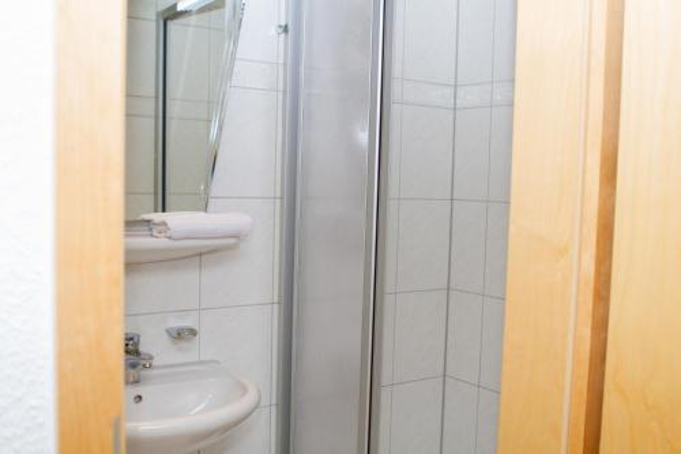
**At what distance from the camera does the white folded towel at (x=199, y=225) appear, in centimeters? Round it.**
192 cm or so.

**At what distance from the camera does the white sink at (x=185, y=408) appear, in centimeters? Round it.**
197 cm or so.

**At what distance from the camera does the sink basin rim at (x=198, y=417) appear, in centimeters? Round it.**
181 cm or so.

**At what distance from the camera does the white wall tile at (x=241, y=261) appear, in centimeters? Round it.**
208 cm or so.

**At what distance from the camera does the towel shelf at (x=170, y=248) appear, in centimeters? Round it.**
191 cm or so.

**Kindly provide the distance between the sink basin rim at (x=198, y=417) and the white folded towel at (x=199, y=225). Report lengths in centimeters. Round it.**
Around 36 cm, point to point.

